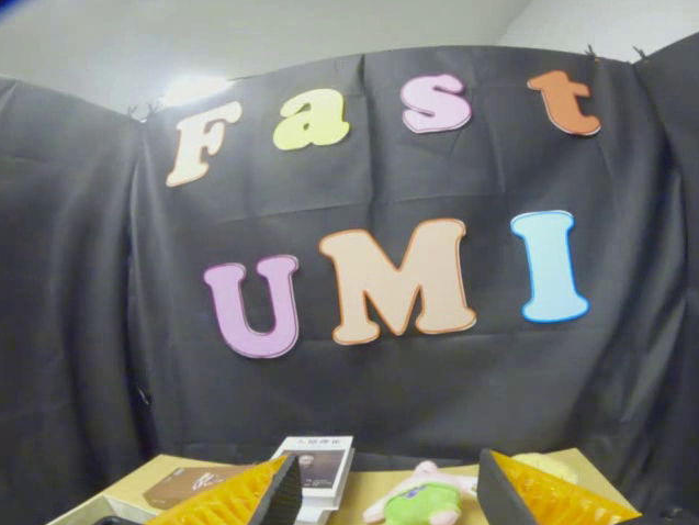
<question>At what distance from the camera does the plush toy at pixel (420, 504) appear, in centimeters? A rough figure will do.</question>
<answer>43 cm</answer>
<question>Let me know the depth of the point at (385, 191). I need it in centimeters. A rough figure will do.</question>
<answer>95 cm</answer>
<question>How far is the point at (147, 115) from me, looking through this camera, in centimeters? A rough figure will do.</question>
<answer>129 cm</answer>
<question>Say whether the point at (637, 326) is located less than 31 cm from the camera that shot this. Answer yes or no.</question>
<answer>no</answer>
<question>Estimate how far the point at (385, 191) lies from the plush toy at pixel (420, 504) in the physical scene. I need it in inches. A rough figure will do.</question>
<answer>33 in</answer>
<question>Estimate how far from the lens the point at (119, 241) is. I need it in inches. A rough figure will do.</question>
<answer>43 in</answer>
